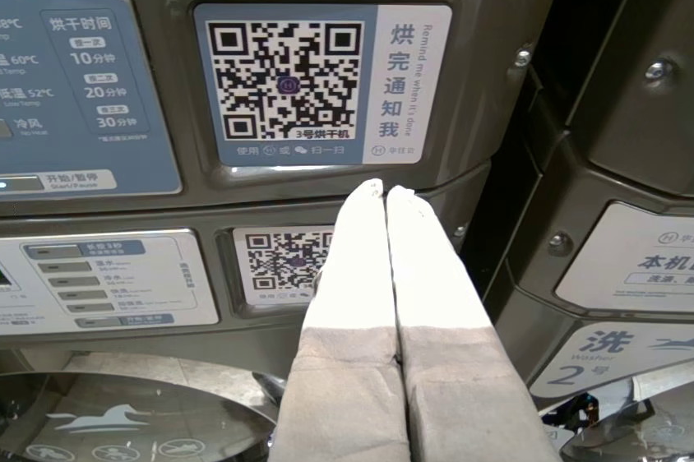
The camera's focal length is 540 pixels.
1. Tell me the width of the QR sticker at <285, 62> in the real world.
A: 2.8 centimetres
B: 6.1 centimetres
B
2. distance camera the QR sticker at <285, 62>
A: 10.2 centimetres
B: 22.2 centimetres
B
